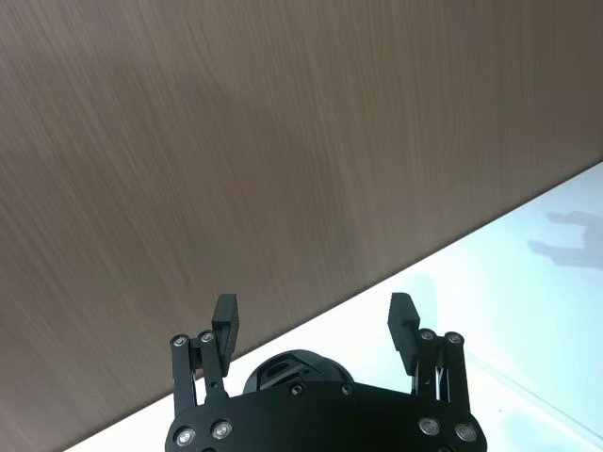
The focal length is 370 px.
Point column 116, row 310 lies at roughly 15.2 in from the camera.
Between point column 557, row 299 and point column 251, row 39, the one lying at greater depth is point column 557, row 299.
Point column 110, row 217 is at a depth of 14.0 in.
Seen from the camera, point column 545, row 54 lies at a depth of 21.1 in.
The straight-line distance between point column 116, row 310 and point column 251, row 39 is 12.2 in.
The distance from point column 110, row 217 to point column 262, row 172 is 6.3 in.
